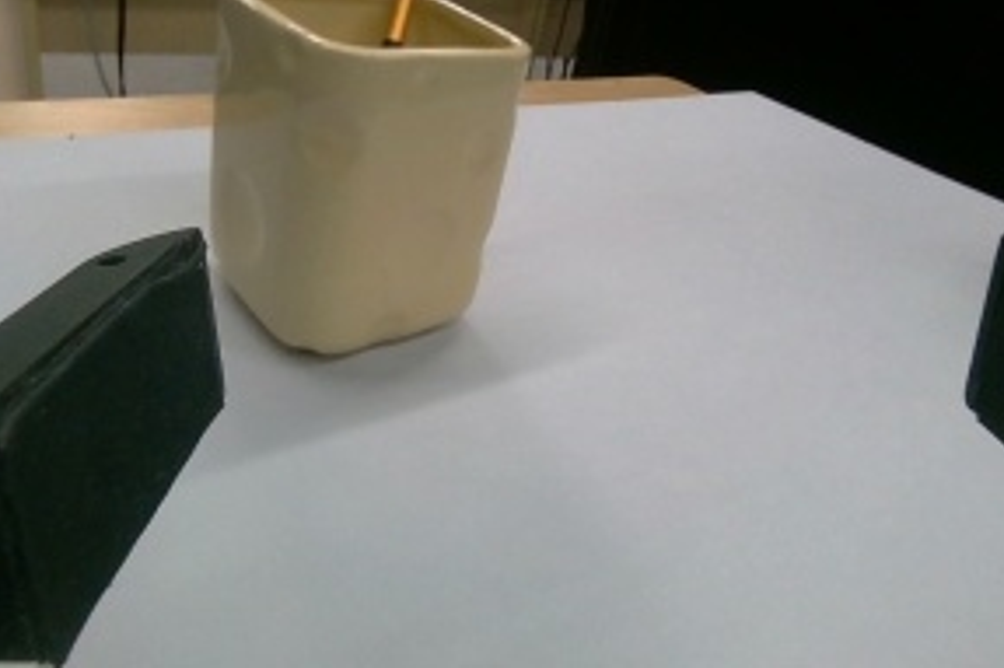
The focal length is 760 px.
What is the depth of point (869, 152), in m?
0.63
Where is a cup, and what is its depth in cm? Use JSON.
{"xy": [362, 159], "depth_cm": 22.1}
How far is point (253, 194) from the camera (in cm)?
24.3
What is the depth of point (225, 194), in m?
0.26
